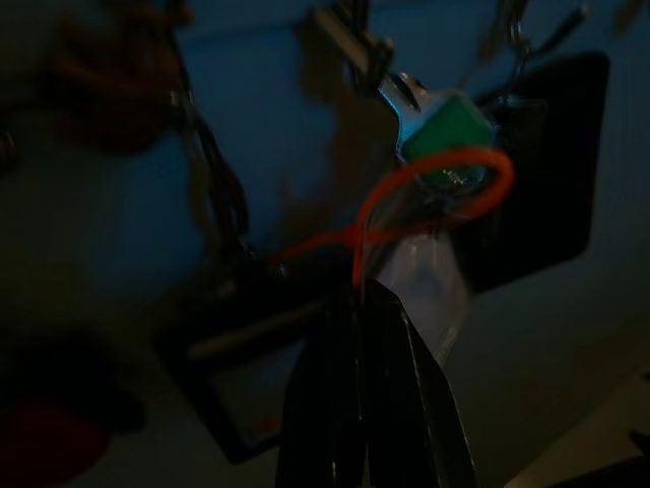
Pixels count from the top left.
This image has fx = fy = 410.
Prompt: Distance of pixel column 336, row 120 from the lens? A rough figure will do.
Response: 100 millimetres

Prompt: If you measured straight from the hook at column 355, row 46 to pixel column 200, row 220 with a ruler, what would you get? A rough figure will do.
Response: 55 millimetres

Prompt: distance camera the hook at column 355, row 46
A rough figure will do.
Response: 89 millimetres

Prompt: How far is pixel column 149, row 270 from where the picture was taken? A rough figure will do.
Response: 105 millimetres

